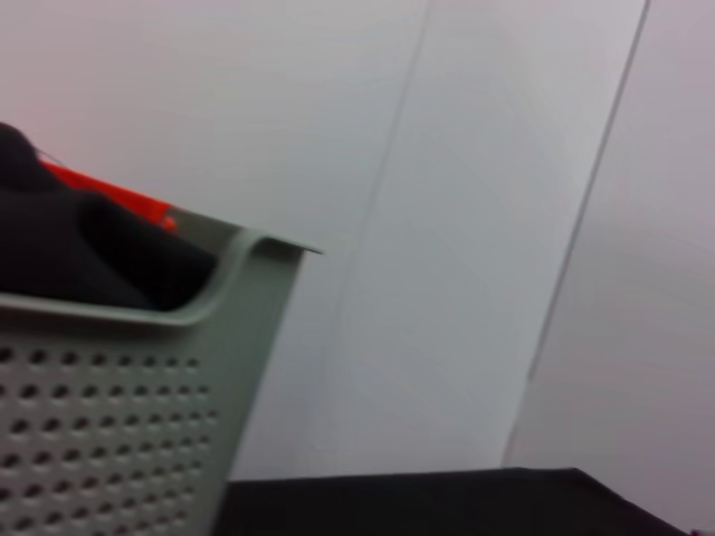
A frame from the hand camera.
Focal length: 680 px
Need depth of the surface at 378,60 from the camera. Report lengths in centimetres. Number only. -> 61.6
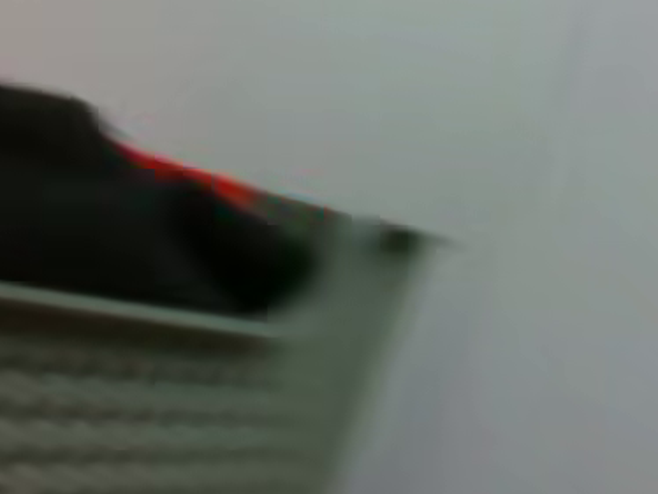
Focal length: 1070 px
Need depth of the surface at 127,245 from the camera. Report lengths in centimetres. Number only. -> 23.8
